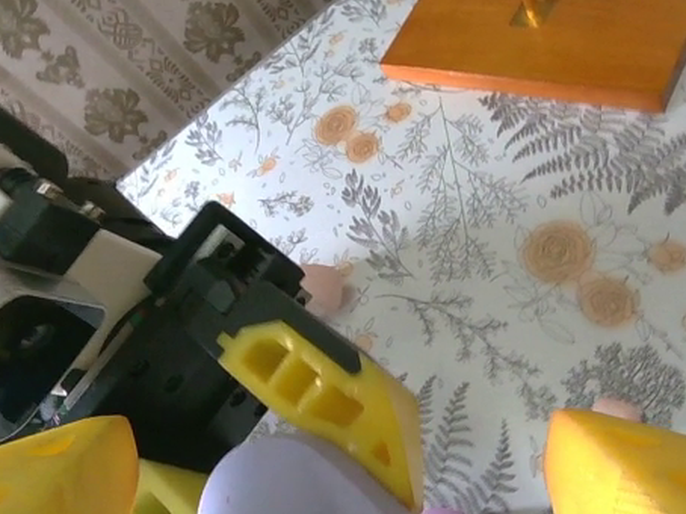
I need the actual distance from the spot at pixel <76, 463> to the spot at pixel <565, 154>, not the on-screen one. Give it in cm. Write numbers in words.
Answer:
thirty-five centimetres
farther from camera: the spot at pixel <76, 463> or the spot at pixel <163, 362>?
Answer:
the spot at pixel <163, 362>
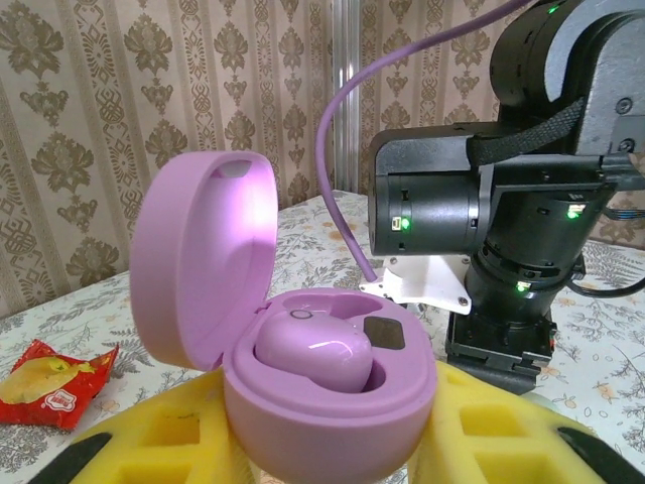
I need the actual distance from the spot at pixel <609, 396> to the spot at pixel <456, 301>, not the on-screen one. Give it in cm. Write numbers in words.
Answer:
eighteen centimetres
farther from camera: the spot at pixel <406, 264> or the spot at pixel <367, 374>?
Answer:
the spot at pixel <406, 264>
